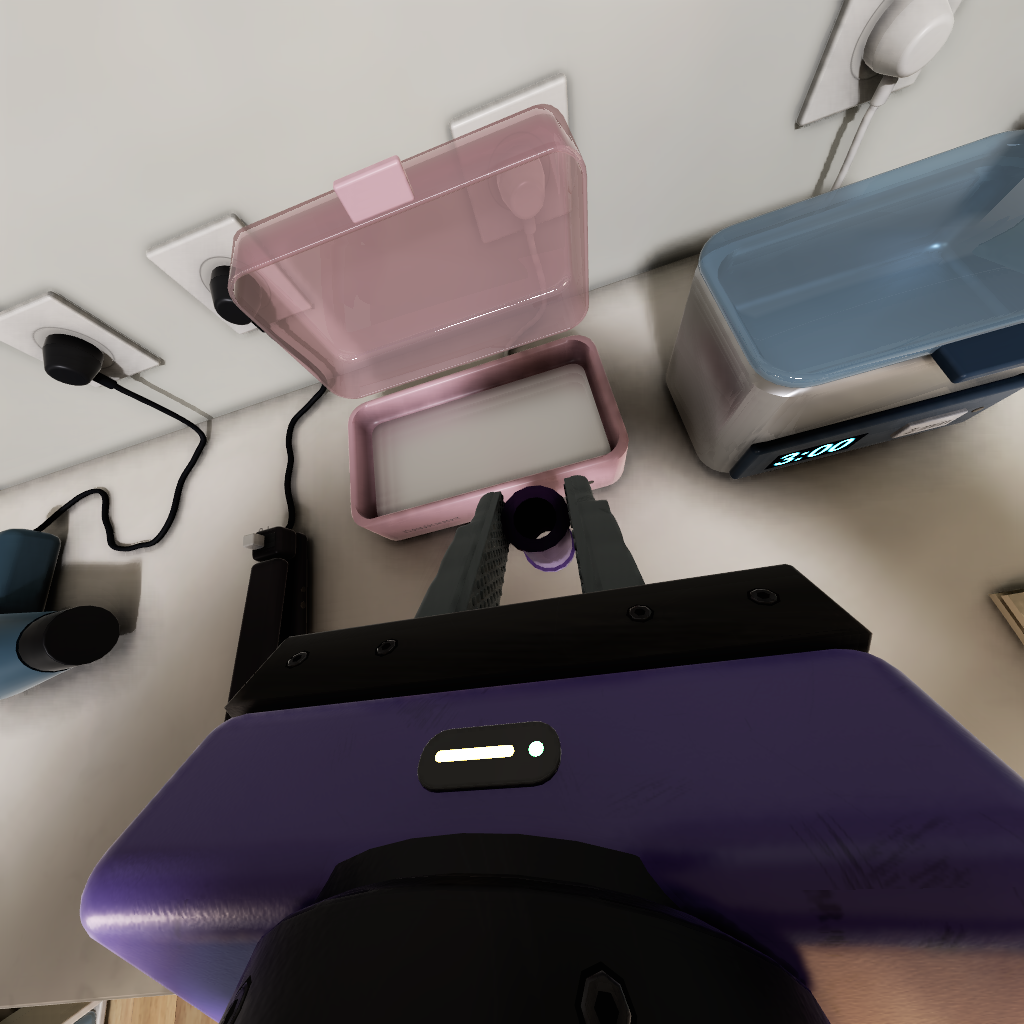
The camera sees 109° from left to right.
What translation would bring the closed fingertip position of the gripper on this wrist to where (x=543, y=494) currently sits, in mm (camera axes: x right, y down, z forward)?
(2, -5, -19)

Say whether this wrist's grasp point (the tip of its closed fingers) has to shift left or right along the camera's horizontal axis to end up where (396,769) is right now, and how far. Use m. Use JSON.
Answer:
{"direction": "left", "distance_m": 0.028}

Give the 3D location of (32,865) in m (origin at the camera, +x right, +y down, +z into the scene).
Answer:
(-0.441, 0.325, 0.330)

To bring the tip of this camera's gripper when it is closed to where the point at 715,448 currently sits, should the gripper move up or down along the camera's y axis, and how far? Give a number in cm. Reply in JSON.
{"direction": "up", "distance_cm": 4.6}

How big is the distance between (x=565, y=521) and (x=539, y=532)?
62 millimetres

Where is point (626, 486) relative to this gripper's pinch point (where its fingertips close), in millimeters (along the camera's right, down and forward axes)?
(90, -20, 135)

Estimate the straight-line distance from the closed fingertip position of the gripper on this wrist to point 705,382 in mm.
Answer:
175

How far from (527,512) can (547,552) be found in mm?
23

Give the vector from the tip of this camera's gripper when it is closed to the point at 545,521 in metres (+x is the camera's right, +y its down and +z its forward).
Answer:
(0.006, 0.009, 0.018)

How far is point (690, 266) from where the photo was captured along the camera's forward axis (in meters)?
0.379

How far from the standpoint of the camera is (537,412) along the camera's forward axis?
0.328 m

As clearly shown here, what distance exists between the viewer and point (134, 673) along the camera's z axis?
1.215 ft

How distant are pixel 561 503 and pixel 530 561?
0.211 ft

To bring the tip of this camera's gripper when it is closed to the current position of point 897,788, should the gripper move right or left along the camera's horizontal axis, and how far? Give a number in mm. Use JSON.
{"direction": "right", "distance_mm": 25}

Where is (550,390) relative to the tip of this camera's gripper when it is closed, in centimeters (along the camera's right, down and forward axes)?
(2.3, -10.9, 14.7)

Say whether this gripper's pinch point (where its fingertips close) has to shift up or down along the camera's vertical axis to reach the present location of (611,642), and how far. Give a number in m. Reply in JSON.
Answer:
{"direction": "down", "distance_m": 0.025}

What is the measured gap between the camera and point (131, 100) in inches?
8.61

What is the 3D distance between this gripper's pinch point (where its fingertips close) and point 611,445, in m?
0.146

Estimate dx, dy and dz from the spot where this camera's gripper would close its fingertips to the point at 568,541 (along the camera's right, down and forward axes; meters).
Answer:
(0.017, 0.019, 0.004)

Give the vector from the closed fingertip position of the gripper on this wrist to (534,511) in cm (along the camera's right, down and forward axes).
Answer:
(-0.1, 0.3, 0.0)
